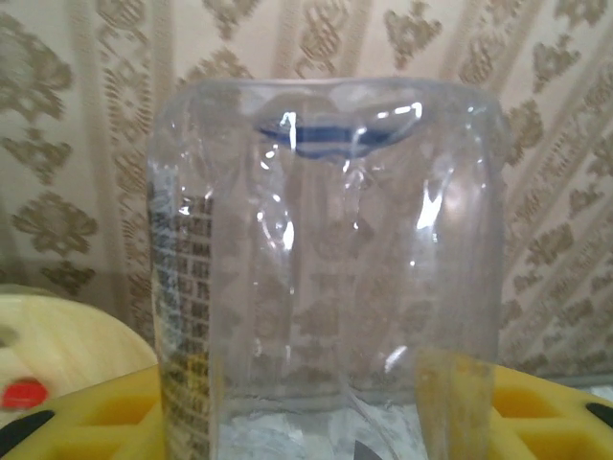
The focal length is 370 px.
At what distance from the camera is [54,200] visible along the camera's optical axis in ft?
1.066

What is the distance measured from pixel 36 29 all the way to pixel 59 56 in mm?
19

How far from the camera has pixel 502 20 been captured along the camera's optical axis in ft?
0.993

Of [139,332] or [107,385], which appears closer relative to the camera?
[107,385]

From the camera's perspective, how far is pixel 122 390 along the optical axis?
71 millimetres

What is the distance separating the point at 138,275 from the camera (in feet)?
1.282

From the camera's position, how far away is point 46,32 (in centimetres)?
25.2

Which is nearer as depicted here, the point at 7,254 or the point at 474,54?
the point at 474,54

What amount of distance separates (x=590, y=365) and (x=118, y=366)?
83.1cm

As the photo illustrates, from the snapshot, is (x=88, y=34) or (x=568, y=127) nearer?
(x=88, y=34)

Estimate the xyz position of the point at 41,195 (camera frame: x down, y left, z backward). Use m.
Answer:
(-0.030, 0.232, -0.320)

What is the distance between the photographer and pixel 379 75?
31.1 cm

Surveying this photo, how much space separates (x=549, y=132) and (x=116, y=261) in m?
0.458

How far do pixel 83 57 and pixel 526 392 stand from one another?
1.054 feet

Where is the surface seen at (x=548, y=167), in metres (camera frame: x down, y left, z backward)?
(-0.069, -0.259, -0.402)

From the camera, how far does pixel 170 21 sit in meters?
0.262

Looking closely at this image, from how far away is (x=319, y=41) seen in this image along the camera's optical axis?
28.8 cm
